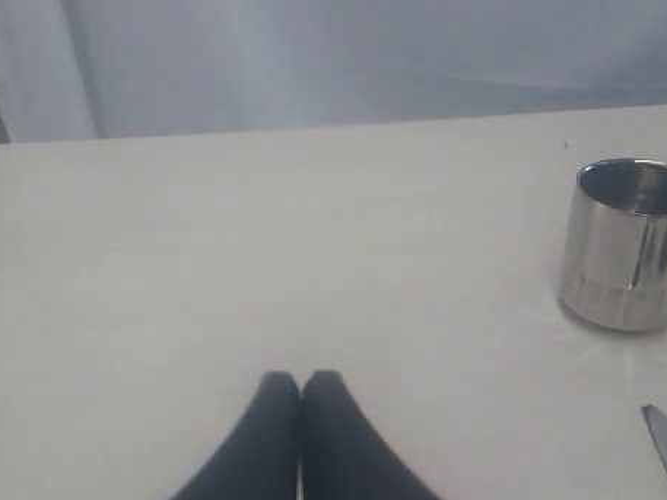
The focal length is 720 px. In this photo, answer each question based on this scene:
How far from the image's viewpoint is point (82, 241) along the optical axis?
1.738 feet

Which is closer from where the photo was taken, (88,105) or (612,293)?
(612,293)

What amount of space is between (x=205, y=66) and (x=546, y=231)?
49.2 centimetres

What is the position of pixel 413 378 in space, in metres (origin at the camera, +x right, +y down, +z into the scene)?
(0.043, 0.070, 0.392)

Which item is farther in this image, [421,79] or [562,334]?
[421,79]

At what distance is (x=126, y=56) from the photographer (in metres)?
0.841

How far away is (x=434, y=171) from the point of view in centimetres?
60.5

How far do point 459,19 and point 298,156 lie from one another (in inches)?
12.33

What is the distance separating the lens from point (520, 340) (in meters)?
0.415

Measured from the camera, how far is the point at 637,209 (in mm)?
434

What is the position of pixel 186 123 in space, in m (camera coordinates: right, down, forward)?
(-0.184, -0.159, 0.890)

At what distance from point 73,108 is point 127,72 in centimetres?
7.9

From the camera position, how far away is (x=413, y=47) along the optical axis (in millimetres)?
847

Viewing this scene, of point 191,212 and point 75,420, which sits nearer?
point 75,420

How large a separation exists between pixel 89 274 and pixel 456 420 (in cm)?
27.2

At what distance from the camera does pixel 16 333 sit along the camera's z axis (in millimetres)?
441

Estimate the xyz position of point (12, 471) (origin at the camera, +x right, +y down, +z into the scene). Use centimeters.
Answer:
(-15.8, 10.9, 35.1)

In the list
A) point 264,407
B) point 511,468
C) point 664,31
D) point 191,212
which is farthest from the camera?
point 664,31

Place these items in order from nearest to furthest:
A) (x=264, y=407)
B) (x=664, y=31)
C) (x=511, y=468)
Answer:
(x=264, y=407)
(x=511, y=468)
(x=664, y=31)

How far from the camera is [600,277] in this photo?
0.402 m

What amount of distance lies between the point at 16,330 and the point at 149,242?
11.6 centimetres

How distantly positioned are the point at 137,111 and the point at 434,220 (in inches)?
19.62

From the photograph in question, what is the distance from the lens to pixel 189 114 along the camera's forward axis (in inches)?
34.77
